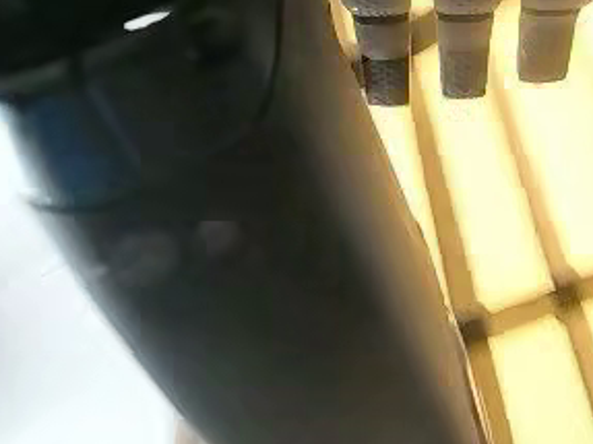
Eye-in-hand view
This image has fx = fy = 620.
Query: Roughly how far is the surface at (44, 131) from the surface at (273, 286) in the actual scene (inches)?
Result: approximately 1.0 in
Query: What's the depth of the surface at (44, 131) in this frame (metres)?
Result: approximately 0.057 m
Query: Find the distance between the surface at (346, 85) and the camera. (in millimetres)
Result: approximately 65 mm
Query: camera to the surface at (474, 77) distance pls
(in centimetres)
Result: approximately 16.4 cm
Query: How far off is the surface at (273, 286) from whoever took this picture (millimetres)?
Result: approximately 65 mm
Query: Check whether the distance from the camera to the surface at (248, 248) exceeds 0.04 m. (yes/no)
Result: yes
